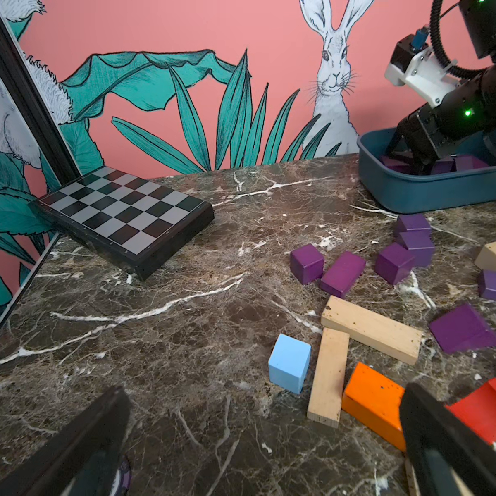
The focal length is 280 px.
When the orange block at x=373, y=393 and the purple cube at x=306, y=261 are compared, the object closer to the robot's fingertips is the orange block.
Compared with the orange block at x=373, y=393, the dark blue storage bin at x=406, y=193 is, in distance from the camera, farther.
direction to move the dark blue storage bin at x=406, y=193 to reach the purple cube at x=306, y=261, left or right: left
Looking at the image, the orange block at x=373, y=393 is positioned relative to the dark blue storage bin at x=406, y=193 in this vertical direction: down.
